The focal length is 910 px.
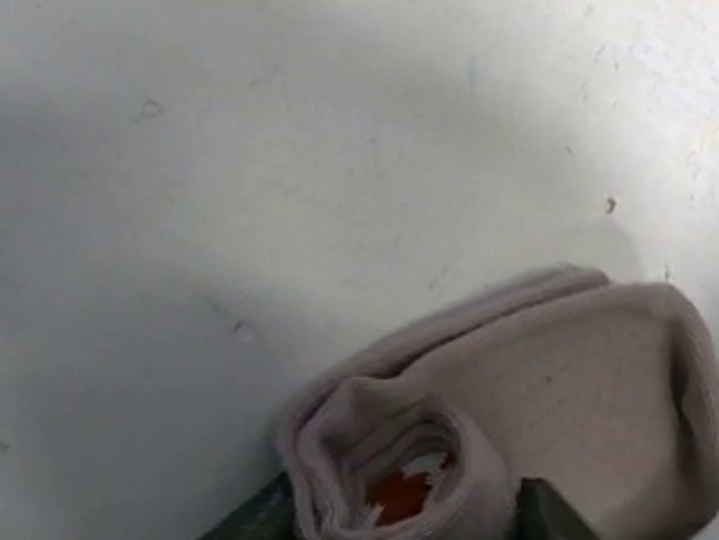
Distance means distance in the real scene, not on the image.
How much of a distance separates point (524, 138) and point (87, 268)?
0.244 ft

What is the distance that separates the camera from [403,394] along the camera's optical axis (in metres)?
0.146

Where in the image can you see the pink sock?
[487,438]

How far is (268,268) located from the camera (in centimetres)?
13.7

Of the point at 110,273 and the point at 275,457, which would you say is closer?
the point at 110,273

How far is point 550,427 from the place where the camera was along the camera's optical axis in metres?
0.164

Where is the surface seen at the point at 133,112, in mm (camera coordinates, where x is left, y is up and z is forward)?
(28, 19, 121)

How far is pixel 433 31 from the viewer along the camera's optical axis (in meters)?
0.140

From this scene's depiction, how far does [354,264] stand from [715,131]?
0.277ft

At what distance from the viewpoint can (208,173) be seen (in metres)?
0.128

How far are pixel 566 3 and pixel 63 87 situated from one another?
8.1cm

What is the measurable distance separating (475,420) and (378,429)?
20mm

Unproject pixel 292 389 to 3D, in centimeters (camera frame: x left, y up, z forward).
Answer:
(1.1, -1.9, 14.5)

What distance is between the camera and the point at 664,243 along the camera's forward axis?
0.182m

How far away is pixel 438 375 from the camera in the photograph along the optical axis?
15.0 centimetres

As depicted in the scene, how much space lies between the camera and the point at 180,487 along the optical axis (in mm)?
139

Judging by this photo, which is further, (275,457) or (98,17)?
(275,457)

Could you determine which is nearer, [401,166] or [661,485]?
[401,166]
